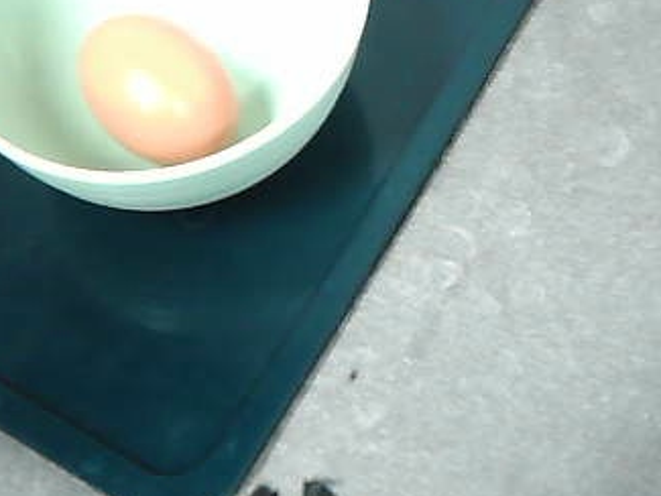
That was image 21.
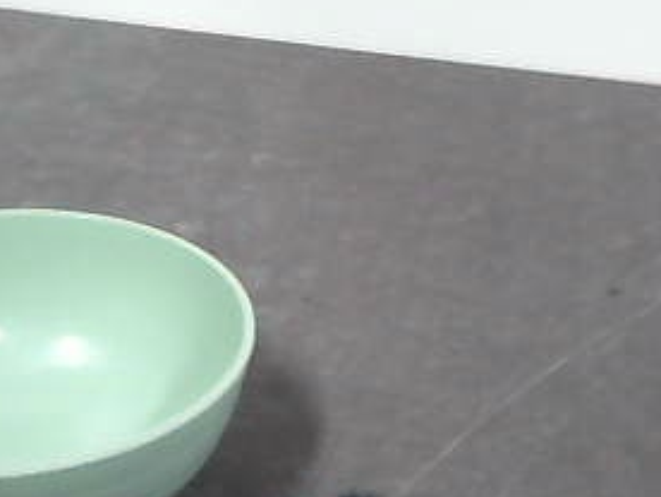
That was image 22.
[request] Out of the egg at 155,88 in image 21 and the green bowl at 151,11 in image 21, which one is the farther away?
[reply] the green bowl
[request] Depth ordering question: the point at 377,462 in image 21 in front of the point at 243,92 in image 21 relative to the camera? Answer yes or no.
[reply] yes
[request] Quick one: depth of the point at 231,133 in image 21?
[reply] 30.4cm
